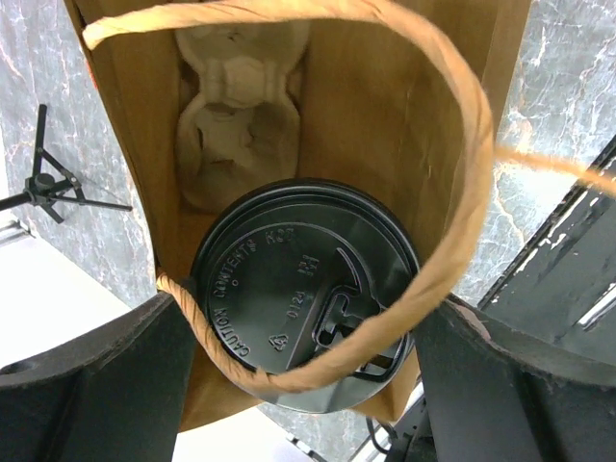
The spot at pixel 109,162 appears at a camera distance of 547 mm.
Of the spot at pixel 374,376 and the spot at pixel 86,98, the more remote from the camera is the spot at pixel 86,98.
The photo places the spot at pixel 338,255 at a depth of 141 mm.
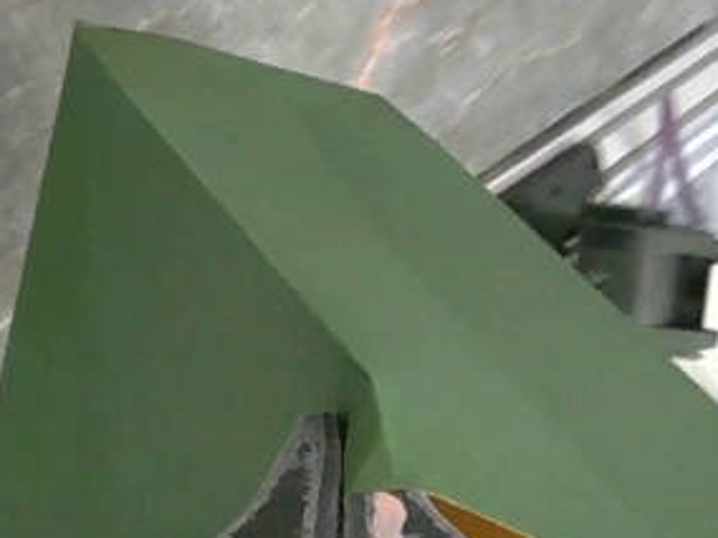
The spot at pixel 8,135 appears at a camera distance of 474 mm.
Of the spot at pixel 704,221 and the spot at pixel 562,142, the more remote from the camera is the spot at pixel 704,221.
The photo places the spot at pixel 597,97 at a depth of 726 mm.
